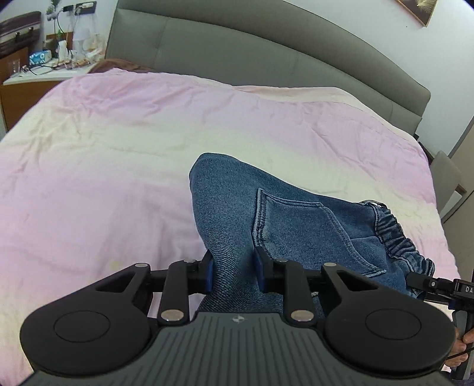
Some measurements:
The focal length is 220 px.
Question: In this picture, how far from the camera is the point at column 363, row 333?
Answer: 50 millimeters.

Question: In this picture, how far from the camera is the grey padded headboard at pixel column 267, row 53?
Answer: 961 millimeters.

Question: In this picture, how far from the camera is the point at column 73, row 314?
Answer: 52 millimeters.

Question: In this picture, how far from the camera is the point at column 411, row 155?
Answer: 780 millimeters.

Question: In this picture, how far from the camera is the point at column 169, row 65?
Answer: 935 millimeters.

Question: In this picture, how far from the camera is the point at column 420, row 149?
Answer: 816 millimeters.

